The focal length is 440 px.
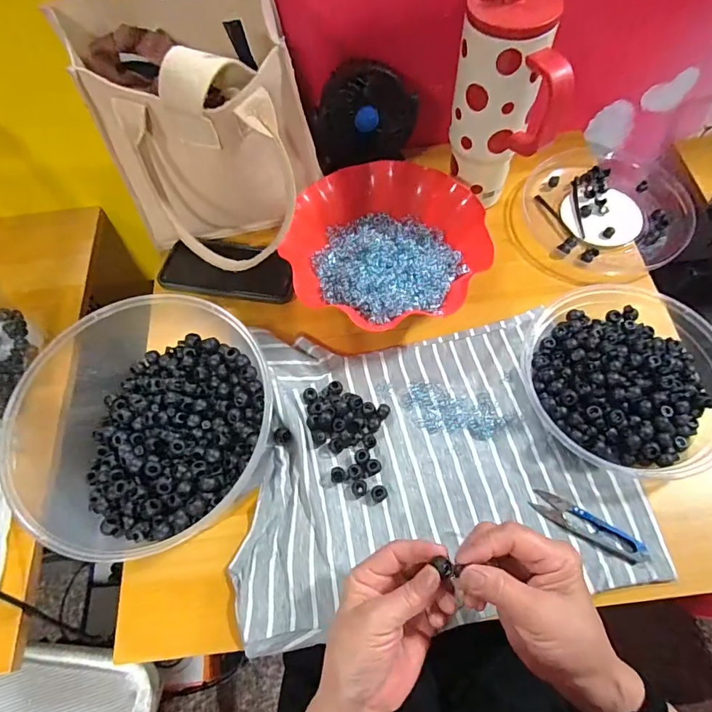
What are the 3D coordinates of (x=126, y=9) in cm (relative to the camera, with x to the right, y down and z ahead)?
(-22.9, -34.5, 46.8)

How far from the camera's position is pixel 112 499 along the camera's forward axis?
0.401 m

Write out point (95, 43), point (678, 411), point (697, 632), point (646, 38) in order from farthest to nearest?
point (697, 632)
point (646, 38)
point (95, 43)
point (678, 411)

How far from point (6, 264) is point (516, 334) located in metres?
0.706

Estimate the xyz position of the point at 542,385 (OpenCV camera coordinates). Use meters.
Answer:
(0.189, 0.031, 0.440)

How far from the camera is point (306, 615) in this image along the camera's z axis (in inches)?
14.87

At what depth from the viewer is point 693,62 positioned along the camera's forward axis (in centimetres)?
58.2

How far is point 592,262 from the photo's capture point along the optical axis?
525 millimetres

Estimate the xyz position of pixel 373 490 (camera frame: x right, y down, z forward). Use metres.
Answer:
(0.017, 0.130, 0.418)

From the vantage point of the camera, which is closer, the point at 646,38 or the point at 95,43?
the point at 95,43

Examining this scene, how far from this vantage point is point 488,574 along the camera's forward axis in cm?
29.2

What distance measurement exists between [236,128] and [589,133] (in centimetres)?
52.4

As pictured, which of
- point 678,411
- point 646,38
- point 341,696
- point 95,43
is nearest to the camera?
point 341,696

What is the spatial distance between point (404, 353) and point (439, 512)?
17.2cm

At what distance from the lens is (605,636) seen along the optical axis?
0.920 ft

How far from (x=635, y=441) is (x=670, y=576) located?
0.118m

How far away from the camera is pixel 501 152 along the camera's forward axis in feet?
1.619

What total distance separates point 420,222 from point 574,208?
20.0 centimetres

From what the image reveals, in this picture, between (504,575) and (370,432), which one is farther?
(370,432)

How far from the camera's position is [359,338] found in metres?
0.512

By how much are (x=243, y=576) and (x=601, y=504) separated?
13.30 inches

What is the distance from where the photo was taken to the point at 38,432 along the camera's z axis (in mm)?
521

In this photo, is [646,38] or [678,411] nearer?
[678,411]
